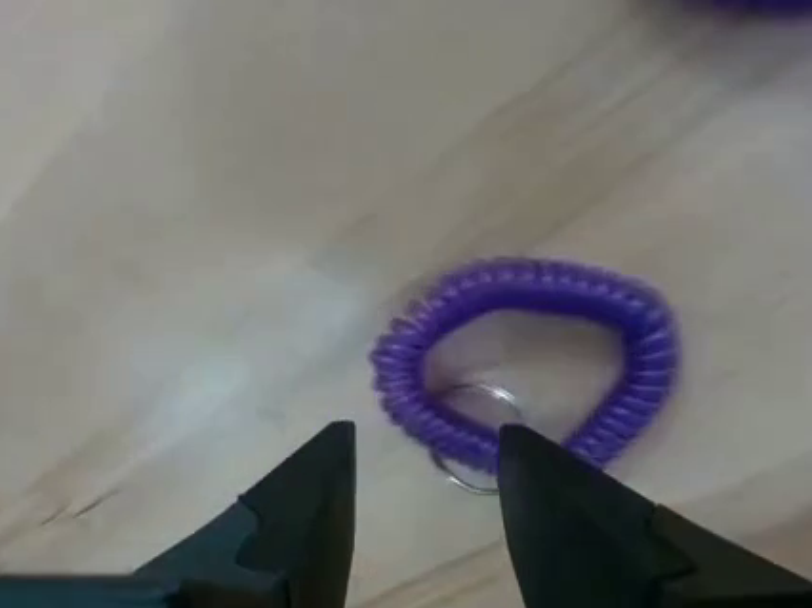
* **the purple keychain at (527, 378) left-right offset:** 1.9 cm to the right
